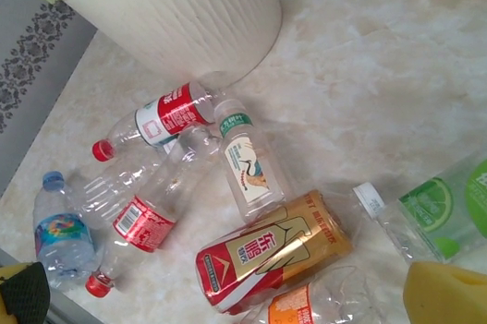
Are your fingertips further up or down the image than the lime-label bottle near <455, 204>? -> Down.
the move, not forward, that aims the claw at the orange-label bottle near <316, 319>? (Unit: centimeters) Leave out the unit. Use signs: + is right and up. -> (7.2, -17.4)
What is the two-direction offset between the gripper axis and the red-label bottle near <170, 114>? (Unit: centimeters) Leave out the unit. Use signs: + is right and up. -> (-6.9, -10.1)
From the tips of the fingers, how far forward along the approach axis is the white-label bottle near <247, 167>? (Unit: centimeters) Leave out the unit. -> 26.2
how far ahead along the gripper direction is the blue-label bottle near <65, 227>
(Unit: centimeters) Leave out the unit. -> 31.5
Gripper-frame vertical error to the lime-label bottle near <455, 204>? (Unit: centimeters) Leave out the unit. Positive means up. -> -8.8
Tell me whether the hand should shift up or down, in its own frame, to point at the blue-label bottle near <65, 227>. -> down
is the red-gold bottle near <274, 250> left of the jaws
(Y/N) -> N.
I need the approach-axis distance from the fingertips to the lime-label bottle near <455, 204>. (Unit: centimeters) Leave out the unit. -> 15.6
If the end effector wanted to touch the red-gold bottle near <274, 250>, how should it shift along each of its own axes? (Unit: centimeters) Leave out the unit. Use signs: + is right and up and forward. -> (4.5, -15.1, 17.7)
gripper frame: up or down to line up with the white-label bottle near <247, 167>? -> down
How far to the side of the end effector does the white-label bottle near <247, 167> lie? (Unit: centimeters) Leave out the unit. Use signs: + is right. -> 2.5
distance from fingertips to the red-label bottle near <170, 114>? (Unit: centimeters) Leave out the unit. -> 39.8
